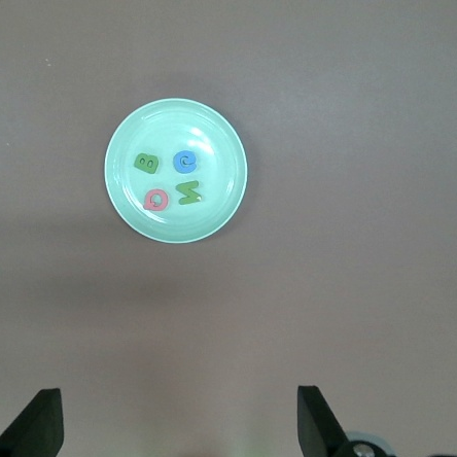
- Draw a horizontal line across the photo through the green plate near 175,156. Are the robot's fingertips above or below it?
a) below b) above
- a) below
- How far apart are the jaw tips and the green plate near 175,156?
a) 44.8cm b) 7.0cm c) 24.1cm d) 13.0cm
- a) 44.8cm
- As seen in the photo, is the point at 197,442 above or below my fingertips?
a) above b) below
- b) below
